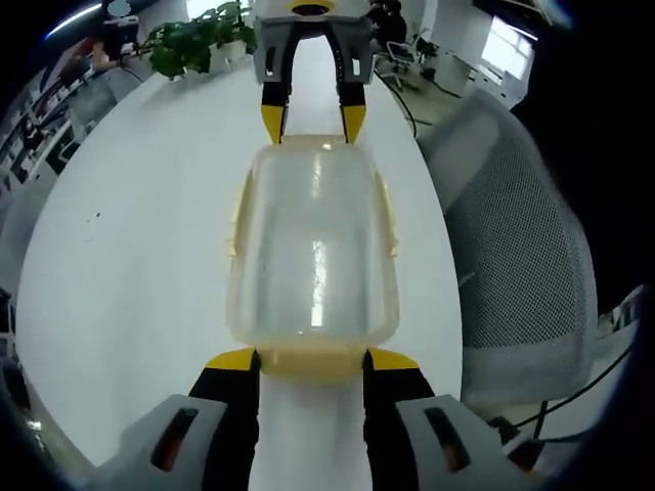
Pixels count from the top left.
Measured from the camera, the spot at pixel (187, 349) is 0.18 m away.
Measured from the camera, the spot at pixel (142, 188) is 0.26 m away.
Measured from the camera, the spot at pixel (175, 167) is 0.28 m away.
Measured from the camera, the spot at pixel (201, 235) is 0.23 m away.
